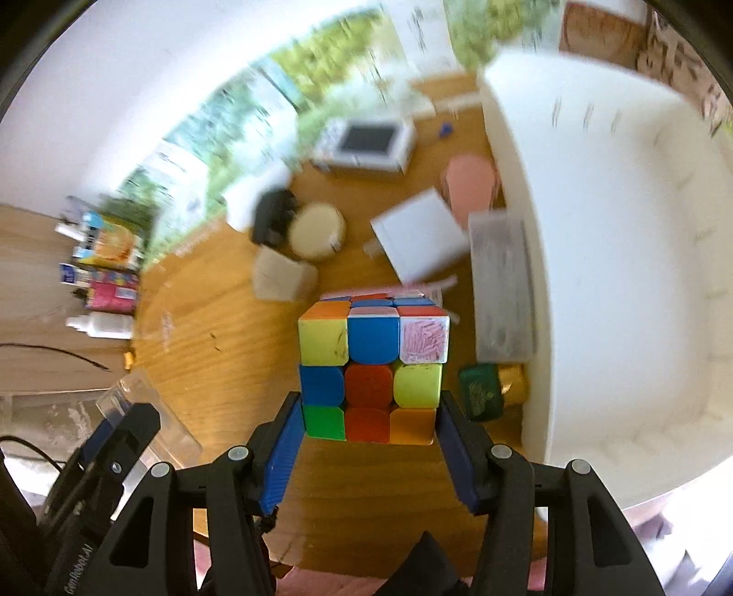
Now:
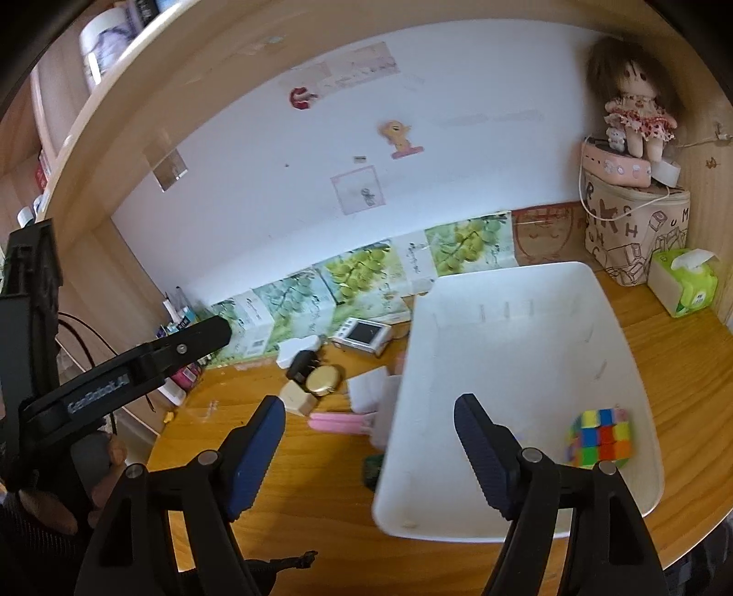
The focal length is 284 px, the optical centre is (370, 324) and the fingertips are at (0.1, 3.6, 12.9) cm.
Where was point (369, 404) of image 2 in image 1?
[430, 265]
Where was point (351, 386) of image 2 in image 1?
[382, 235]
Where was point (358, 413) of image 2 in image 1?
[411, 284]
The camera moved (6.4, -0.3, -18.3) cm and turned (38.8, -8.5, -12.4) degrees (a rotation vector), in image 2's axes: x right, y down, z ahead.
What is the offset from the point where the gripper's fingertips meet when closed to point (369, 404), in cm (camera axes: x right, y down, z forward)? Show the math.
In image 1: (430, 265)
Lens distortion: small
Corrected for the turn = (430, 265) rotated by (-38.8, 8.5, 12.4) degrees = (477, 494)
Parallax in x = 477 - 369 = 108 px
Pixels from centre = 477 - 370 = 107 px
Depth = (focal length * move right - pixels from centre * move ahead) / parallax = (284 * 6.4 - 107 * (-18.3)) / 108 = (1817.6 - (-1958.1)) / 108 = 3775.7 / 108 = 35.0 cm
Right of the camera ~ -0.2 cm
Down from the camera ~ 10.2 cm
Offset = (right, down, depth) - fingertips = (-0.2, 10.2, 35.0) - (0.1, 3.6, 12.9) = (-0.3, 6.6, 22.1) cm
Would closing now pinch that exact spot? no
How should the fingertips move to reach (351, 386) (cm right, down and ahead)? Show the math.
In image 1: (382, 235)
Lens distortion: small
Corrected for the turn = (382, 235) rotated by (-38.8, 8.5, 12.4) degrees = (425, 444)
Parallax in x = 425 - 351 = 74 px
Pixels from centre = 425 - 370 = 55 px
Depth = (focal length * move right - pixels from centre * move ahead) / parallax = (284 * 6.4 - 55 * (-18.3)) / 74 = (1817.6 - (-1006.5)) / 74 = 2824.1 / 74 = 38.2 cm
Right of the camera ~ -2.6 cm
Down from the camera ~ 8.5 cm
Offset = (right, down, depth) - fingertips = (-2.6, 8.5, 38.2) - (0.1, 3.6, 12.9) = (-2.7, 4.9, 25.3) cm
Would closing now pinch that exact spot? no
